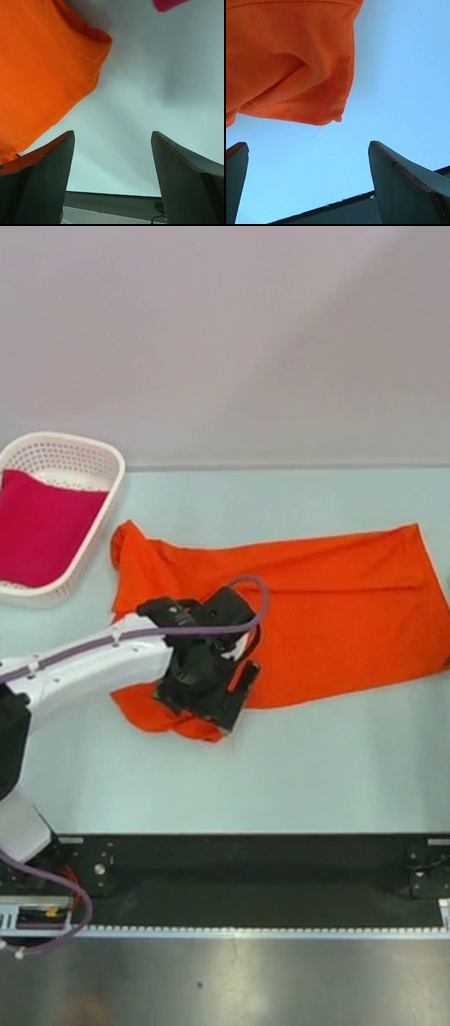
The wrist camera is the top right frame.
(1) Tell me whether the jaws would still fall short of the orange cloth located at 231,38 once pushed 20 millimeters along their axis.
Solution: Yes
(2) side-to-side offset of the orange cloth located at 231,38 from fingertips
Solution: Left: 4 centimeters
